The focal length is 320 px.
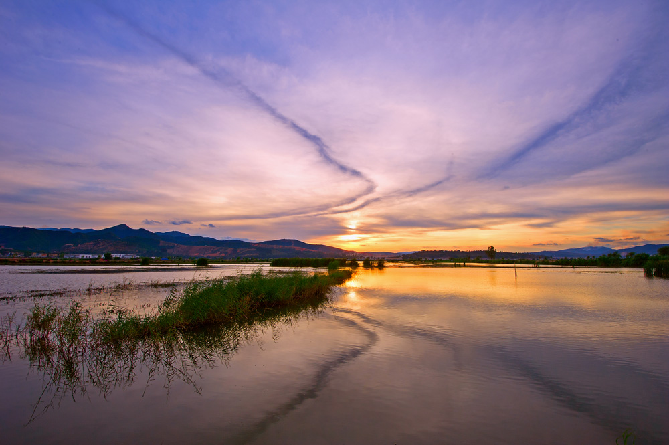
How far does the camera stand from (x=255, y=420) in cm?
653

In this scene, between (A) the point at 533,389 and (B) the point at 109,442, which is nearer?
(B) the point at 109,442

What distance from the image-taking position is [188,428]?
6.23 metres

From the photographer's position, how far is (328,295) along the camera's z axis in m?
26.9

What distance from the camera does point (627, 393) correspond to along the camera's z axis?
7.86 m

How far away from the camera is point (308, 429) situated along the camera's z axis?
6164 mm

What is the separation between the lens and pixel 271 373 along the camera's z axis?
9094 millimetres

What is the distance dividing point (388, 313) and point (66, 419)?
14.6 meters

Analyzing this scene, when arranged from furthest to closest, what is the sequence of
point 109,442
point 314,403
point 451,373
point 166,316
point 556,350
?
1. point 166,316
2. point 556,350
3. point 451,373
4. point 314,403
5. point 109,442

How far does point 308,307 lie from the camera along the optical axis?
20.8 metres

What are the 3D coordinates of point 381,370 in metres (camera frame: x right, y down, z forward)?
(1.36, 4.28, 9.35)

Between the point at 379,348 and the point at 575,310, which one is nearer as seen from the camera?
the point at 379,348

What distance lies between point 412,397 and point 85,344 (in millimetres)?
10896

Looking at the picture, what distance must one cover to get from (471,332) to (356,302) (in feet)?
32.8

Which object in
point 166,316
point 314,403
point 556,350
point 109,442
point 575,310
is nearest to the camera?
point 109,442

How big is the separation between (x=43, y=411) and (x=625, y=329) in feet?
67.0

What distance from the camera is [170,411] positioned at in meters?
6.89

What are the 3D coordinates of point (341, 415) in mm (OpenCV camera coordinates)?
(146, 4026, 6734)

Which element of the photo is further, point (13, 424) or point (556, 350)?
point (556, 350)

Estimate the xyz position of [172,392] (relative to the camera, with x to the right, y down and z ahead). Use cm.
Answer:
(-393, 414, 787)

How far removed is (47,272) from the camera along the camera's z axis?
155ft

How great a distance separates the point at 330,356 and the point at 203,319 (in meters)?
7.39

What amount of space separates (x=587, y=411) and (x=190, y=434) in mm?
8198
